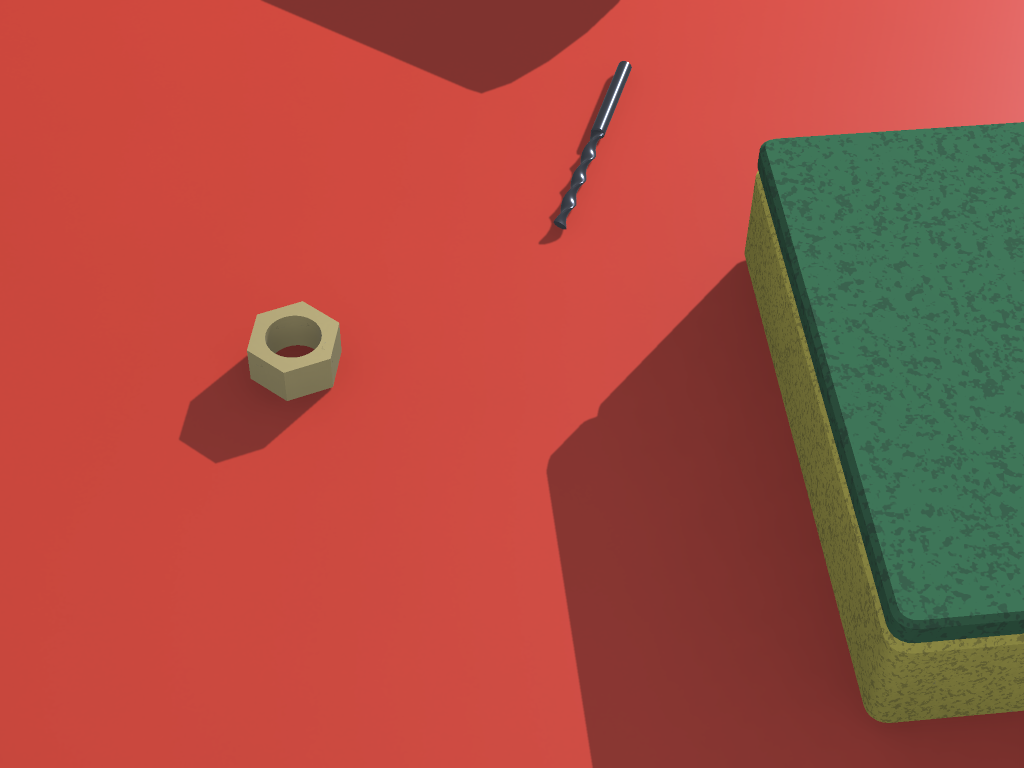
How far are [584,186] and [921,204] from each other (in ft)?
0.254

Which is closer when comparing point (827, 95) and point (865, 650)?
point (865, 650)

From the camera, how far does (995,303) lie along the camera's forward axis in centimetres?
34.7

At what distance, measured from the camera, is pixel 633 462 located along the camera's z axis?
36.2 cm

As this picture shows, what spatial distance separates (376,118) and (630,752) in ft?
0.537

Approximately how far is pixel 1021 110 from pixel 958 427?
4.95 inches

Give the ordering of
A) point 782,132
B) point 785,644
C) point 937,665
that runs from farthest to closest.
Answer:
point 782,132 → point 785,644 → point 937,665

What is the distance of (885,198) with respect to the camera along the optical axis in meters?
0.365

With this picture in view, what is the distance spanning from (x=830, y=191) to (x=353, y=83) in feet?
0.391

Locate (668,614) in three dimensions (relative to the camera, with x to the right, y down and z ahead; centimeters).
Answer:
(2.7, 4.0, 34.0)

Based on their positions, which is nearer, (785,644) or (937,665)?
(937,665)

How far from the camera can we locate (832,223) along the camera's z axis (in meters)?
0.360

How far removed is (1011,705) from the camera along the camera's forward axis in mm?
325

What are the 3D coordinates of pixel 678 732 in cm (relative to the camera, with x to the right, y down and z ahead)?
(2.8, 5.8, 32.5)

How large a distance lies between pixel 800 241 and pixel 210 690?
0.133m

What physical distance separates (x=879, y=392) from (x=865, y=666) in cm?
4.7

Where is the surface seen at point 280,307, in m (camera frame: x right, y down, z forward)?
(-0.046, -0.015, 0.387)

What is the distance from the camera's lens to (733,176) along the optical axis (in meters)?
0.413

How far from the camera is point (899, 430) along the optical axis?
328mm

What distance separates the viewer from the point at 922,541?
31.3 cm

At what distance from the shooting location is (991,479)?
0.321 m

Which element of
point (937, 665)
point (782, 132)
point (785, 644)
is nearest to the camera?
point (937, 665)

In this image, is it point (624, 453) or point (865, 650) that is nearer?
point (865, 650)
